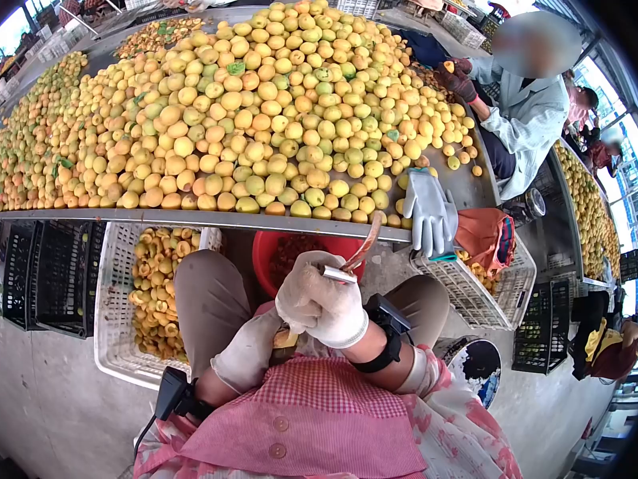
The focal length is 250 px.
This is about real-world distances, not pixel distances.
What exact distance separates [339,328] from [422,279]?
364 millimetres

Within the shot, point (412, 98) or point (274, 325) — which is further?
point (412, 98)

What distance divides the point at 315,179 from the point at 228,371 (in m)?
0.364

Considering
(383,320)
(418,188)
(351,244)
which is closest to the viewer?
(383,320)

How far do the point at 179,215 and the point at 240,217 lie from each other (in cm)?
12.2

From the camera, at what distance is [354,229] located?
0.462m

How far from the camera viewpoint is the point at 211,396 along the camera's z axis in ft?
0.768

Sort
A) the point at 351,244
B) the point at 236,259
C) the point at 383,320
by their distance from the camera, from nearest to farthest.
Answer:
the point at 383,320 < the point at 351,244 < the point at 236,259

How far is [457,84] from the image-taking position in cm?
55.4

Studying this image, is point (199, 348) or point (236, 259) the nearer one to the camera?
point (199, 348)

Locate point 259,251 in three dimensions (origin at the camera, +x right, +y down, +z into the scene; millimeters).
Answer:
(-152, 29, 613)

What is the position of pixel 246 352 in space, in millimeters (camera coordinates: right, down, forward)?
(-81, 129, 251)

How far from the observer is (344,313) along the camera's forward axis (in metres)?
0.212

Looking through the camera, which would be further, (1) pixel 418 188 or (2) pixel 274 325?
(1) pixel 418 188

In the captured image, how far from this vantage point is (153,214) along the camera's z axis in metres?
0.399

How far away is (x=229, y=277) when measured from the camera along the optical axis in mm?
459

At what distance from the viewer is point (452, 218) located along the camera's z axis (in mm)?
493

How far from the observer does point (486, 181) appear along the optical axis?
2.039ft

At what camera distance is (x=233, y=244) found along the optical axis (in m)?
0.858

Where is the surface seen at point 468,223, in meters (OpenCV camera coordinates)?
(0.350, -0.043, 0.498)

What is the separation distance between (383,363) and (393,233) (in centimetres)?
27.4

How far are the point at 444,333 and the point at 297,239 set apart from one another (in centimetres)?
75.1

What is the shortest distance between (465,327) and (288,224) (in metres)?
0.991
